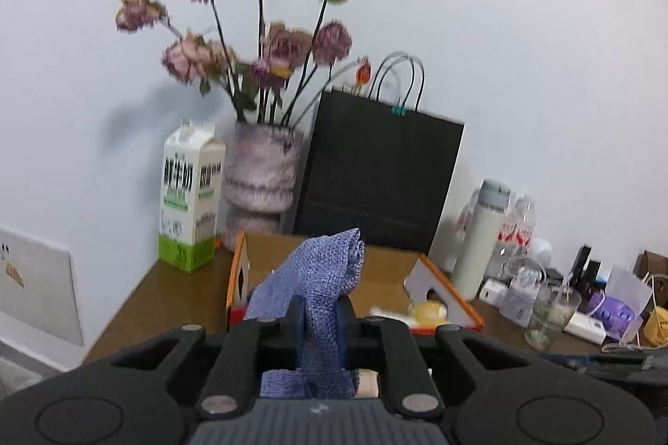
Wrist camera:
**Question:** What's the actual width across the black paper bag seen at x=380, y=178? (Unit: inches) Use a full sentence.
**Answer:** In reality, the black paper bag seen at x=380, y=178 is 10.0 in wide.

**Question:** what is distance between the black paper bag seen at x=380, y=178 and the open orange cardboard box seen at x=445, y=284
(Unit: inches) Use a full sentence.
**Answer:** The actual distance between the black paper bag seen at x=380, y=178 and the open orange cardboard box seen at x=445, y=284 is close to 8.2 in.

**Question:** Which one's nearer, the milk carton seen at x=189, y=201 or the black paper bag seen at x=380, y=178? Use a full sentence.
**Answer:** Measured from the camera, the closer of the milk carton seen at x=189, y=201 and the black paper bag seen at x=380, y=178 is the milk carton.

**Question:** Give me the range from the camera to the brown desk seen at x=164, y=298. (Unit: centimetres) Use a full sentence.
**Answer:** The brown desk seen at x=164, y=298 sits 43.0 cm from the camera.

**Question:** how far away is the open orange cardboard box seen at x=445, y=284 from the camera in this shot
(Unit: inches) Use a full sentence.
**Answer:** The camera is separated from the open orange cardboard box seen at x=445, y=284 by 19.9 in.

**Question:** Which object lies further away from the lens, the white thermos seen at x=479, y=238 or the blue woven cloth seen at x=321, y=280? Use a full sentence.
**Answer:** Given the white thermos seen at x=479, y=238 and the blue woven cloth seen at x=321, y=280, the farther one from the lens is the white thermos.

